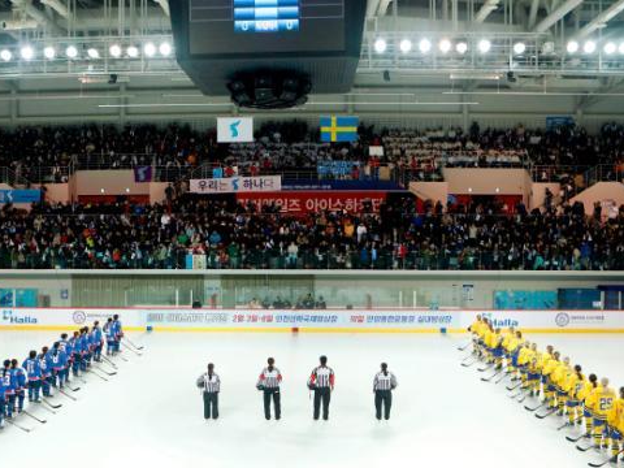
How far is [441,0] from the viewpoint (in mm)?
30536

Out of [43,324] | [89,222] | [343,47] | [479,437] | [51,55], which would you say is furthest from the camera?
[89,222]

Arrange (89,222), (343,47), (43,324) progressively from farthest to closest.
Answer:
1. (89,222)
2. (43,324)
3. (343,47)

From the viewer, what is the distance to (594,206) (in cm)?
2856

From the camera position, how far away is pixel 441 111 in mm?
34298

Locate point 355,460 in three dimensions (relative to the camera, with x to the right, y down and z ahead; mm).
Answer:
(695, 3643, 11014)

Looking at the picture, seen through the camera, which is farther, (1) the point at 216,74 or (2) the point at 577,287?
(2) the point at 577,287

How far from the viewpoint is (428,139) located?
33.1 meters

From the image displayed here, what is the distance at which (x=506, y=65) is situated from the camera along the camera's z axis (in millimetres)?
19046

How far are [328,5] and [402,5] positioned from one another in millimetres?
27022

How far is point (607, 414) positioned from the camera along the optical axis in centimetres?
1125

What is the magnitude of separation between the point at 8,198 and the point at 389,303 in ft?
54.1

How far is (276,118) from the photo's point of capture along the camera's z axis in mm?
34078

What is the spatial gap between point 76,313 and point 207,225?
6536 millimetres

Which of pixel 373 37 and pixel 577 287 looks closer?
pixel 373 37

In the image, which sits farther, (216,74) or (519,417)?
(519,417)

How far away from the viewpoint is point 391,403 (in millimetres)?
14218

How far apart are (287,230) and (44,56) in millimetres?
11256

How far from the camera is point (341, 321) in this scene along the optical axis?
75.7 feet

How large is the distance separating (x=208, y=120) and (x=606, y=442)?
85.8ft

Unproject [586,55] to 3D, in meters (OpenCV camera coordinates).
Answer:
(7.57, -4.93, 19.26)

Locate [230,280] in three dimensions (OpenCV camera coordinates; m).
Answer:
(-2.99, 1.69, 24.94)

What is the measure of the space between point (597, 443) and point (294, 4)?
31.9 ft
